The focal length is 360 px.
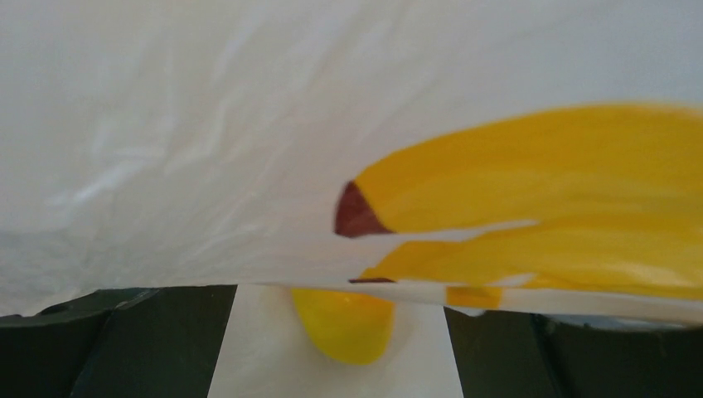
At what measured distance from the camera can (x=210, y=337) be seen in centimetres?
11.9

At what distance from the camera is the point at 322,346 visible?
19.6 centimetres

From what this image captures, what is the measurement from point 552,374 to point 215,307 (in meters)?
0.101

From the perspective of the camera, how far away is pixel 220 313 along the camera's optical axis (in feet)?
0.416

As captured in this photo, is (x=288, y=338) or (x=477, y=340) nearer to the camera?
(x=477, y=340)

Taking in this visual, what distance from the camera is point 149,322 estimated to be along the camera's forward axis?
0.273ft

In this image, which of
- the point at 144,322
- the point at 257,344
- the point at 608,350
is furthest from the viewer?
the point at 257,344

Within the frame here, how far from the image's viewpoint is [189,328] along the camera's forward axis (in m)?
0.103

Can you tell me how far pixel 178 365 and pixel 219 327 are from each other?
29 mm

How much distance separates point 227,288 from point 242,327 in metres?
0.056

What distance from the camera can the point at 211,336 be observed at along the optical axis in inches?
4.71

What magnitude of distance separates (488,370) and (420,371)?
12.7 cm

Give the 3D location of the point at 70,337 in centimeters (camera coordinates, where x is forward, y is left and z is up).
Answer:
(6.0, 4.7, -2.3)

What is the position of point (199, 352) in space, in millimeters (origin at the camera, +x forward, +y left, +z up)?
(110, 47, -46)

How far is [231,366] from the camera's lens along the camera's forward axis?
174mm

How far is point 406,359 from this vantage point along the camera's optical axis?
20.8cm

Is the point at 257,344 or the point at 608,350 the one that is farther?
the point at 257,344
